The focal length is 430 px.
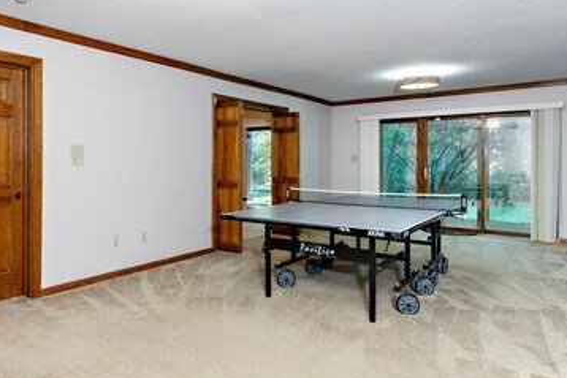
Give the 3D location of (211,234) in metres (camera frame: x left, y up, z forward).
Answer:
(0.99, -0.61, 5.70)

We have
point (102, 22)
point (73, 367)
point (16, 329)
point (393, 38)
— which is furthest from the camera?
point (393, 38)

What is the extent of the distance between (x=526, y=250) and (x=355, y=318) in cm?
389

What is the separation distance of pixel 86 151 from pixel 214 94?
2.15 m

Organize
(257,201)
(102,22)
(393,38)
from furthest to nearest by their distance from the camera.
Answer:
(257,201), (393,38), (102,22)

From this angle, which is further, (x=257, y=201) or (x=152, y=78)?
(x=257, y=201)

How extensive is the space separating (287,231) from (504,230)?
11.3 feet

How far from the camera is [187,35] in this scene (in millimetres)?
4043

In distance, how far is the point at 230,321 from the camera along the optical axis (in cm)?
329

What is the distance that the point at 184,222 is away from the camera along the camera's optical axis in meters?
5.24

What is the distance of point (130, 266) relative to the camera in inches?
177

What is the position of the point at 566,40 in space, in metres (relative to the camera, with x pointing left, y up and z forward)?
(-2.80, 1.51, 4.80)

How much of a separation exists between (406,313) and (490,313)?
0.66 m

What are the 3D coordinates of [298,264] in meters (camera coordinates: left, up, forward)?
(-0.14, -0.91, 5.30)

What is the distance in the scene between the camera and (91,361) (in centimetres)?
252

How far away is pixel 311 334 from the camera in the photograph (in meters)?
3.11

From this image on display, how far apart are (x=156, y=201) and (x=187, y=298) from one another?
4.74 ft

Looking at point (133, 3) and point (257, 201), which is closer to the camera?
point (133, 3)

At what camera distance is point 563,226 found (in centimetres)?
701

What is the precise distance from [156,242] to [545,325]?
363 cm

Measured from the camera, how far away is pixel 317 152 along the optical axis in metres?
8.28

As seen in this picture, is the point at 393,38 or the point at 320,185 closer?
the point at 393,38

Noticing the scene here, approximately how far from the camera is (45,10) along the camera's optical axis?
321cm
